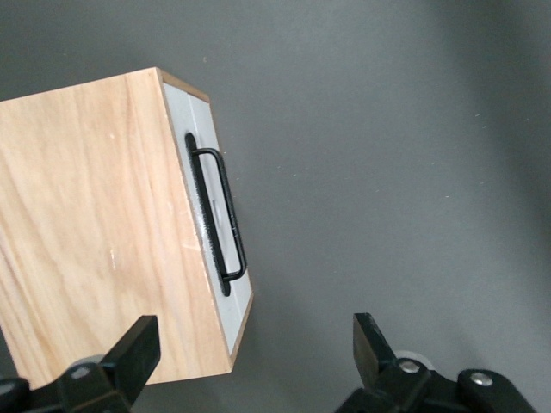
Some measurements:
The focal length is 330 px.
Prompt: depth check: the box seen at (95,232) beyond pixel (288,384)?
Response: no

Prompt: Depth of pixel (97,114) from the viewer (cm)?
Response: 34.1cm

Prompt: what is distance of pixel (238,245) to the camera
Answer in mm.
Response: 413mm

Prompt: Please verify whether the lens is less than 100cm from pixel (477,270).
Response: yes

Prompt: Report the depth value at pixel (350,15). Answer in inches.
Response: 20.0in

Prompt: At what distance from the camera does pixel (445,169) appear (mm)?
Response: 544mm

